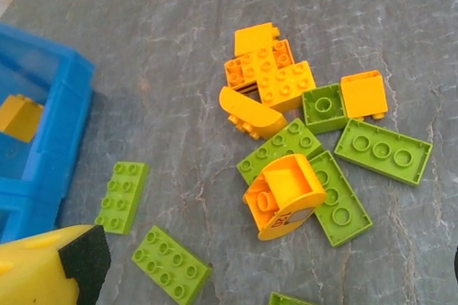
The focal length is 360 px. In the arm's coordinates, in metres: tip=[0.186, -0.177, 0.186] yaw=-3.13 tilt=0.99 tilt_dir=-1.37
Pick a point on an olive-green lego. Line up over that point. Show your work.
Olive-green lego: at (342, 216)
Going straight down, the gripper lands at: (359, 284)
Gap right in the image: about -0.006 m
Gap up in the image: about 0.044 m
Image right, in the arm's axes = (cos(yaw), sin(yaw)) = (cos(-3.13), sin(-3.13)) = (-1.000, -0.012)
Image up, in the arm's axes = (-sin(yaw), cos(yaw)) = (0.012, -1.000)
Move = gap right * image right + gap up * image up = -0.006 * (-1.000, -0.012) + 0.044 * (0.012, -1.000) = (0.007, -0.044) m
Target = tip + move = (0.186, -0.177) + (0.007, -0.044) = (0.193, -0.221) m
Distance to move = sqrt(0.007^2 + (-0.044)^2) = 0.045 m
Already lined up (within 0.02 m)? 0.045 >= 0.02, so no
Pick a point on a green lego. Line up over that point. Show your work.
Green lego: at (173, 266)
Going straight down, the gripper lands at: (359, 284)
Gap right in the image: about -0.139 m
Gap up in the image: about 0.015 m
Image right, in the arm's axes = (cos(yaw), sin(yaw)) = (cos(-3.13), sin(-3.13)) = (-1.000, -0.012)
Image up, in the arm's axes = (-sin(yaw), cos(yaw)) = (0.012, -1.000)
Move = gap right * image right + gap up * image up = -0.139 * (-1.000, -0.012) + 0.015 * (0.012, -1.000) = (0.139, -0.013) m
Target = tip + move = (0.186, -0.177) + (0.139, -0.013) = (0.325, -0.190) m
Distance to move = sqrt(0.139^2 + (-0.013)^2) = 0.140 m
Already lined up (within 0.02 m)? 0.140 >= 0.02, so no
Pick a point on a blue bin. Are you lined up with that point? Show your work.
Blue bin: at (29, 66)
Going straight down, the gripper lands at: (359, 284)
Gap right in the image: about -0.309 m
Gap up in the image: about 0.207 m
Image right, in the arm's axes = (cos(yaw), sin(yaw)) = (cos(-3.13), sin(-3.13)) = (-1.000, -0.012)
Image up, in the arm's axes = (-sin(yaw), cos(yaw)) = (0.012, -1.000)
Move = gap right * image right + gap up * image up = -0.309 * (-1.000, -0.012) + 0.207 * (0.012, -1.000) = (0.311, -0.203) m
Target = tip + move = (0.186, -0.177) + (0.311, -0.203) = (0.497, -0.380) m
Distance to move = sqrt(0.311^2 + (-0.203)^2) = 0.371 m
Lined up (within 0.02 m)? 0.371 >= 0.02, so no
